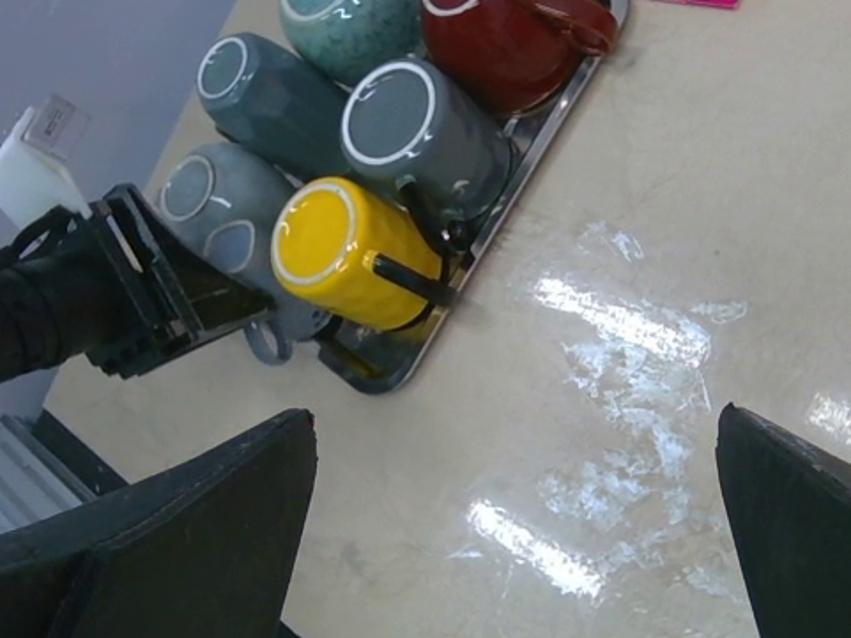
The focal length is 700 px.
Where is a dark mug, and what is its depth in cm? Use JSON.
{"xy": [508, 29], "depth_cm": 44.9}
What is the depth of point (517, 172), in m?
0.485
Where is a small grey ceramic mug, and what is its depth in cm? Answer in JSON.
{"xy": [413, 133], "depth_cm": 42.9}
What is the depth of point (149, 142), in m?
0.691
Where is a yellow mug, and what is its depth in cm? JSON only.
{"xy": [351, 253], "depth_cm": 43.1}
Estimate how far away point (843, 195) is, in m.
0.400
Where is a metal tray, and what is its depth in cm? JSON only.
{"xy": [374, 359], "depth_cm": 51.5}
